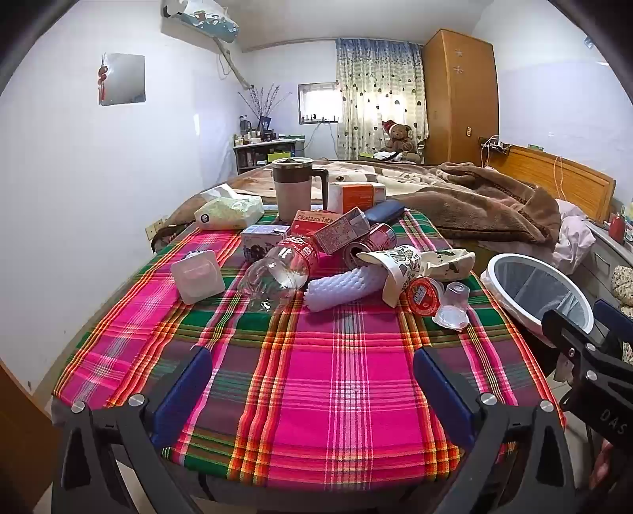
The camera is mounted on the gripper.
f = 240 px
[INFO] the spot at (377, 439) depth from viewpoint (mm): 146
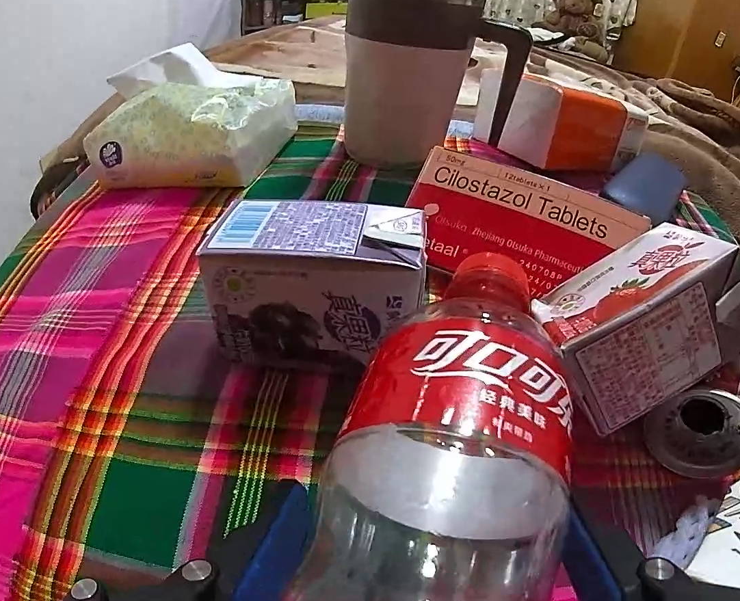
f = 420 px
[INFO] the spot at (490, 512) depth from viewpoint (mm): 66
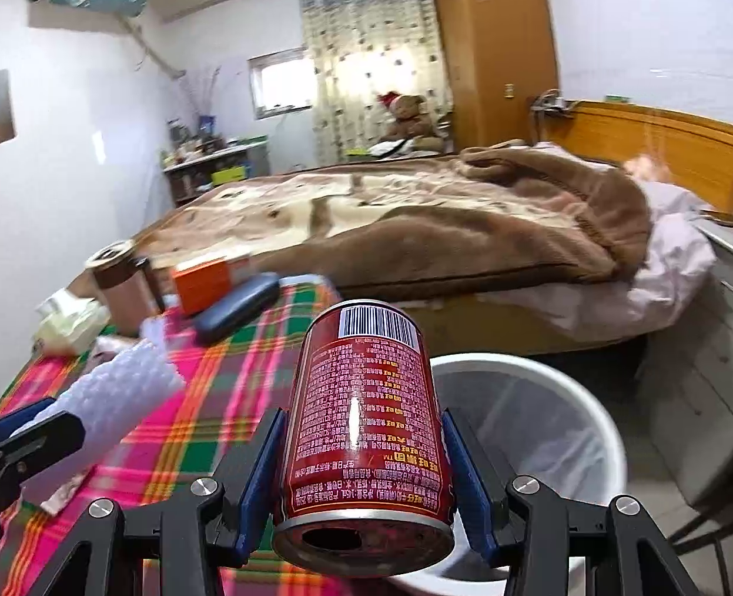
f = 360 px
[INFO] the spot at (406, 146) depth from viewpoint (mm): 2383
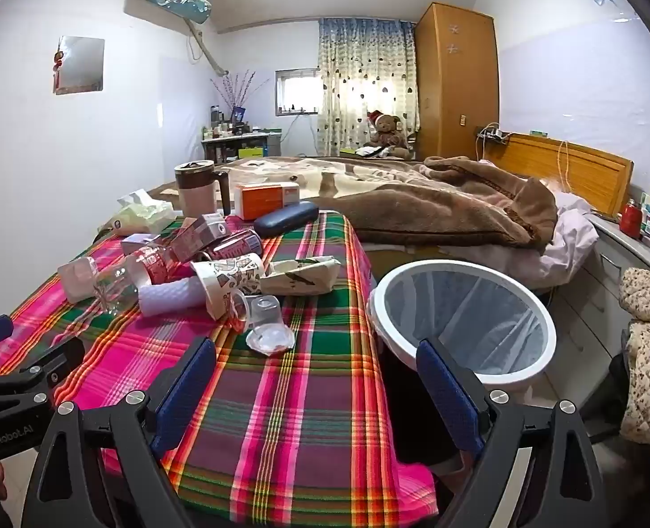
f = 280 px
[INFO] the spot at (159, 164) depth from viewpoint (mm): 1778
